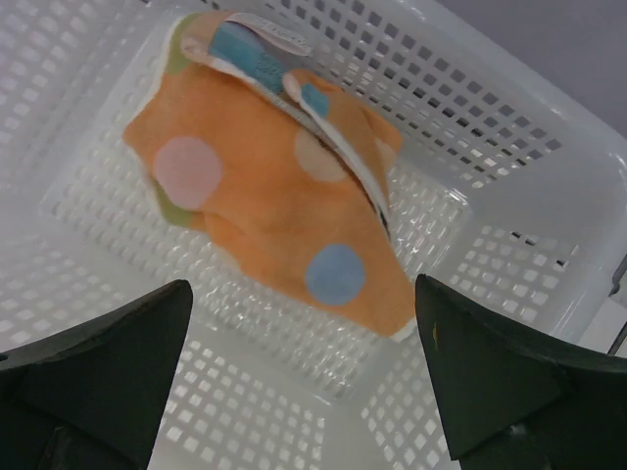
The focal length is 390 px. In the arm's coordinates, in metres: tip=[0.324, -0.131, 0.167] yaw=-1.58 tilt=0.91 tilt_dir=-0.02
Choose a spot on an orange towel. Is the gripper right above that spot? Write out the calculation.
Orange towel: pixel (274, 206)
Going straight down, the gripper lands at: (307, 273)
Offset right in the picture ≈ -0.020 m
Offset up in the picture ≈ 0.044 m
Picture right, in the arm's axes = (cos(yaw), sin(yaw)) = (cos(-1.58), sin(-1.58)) = (-0.009, -1.000)
Picture up, in the arm's axes = (-sin(yaw), cos(yaw)) = (1.000, -0.009)
Move = offset right × picture right + offset up × picture up = -0.020 × (-0.009, -1.000) + 0.044 × (1.000, -0.009) = (0.044, 0.020) m
New position = tip + move = (0.324, -0.131) + (0.044, 0.020) = (0.368, -0.111) m
Distance to move = √(0.044² + 0.020²) = 0.048 m
Lined up (within 0.02 m)? 0.048 ≥ 0.02, so no
